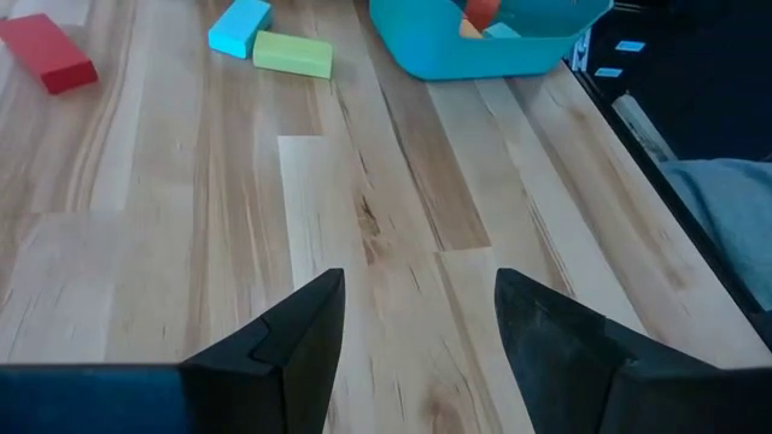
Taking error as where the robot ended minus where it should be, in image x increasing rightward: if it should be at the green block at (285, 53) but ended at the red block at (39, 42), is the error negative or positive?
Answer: Negative.
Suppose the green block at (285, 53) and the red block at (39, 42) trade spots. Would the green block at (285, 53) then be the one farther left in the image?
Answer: Yes.
